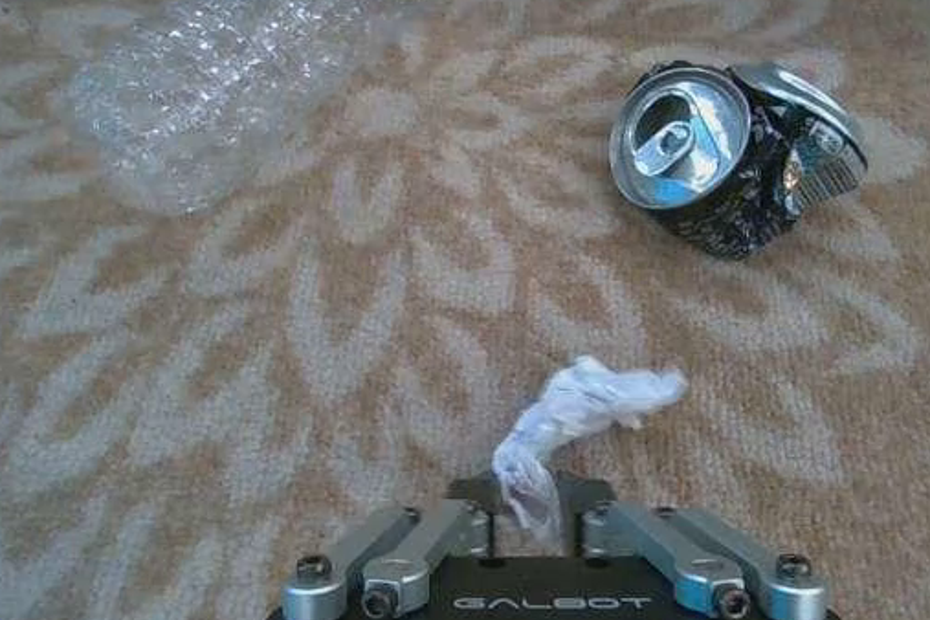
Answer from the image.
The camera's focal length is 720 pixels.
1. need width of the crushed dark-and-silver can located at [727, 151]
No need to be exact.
8 centimetres
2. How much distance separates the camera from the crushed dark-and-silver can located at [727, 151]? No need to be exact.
25 centimetres
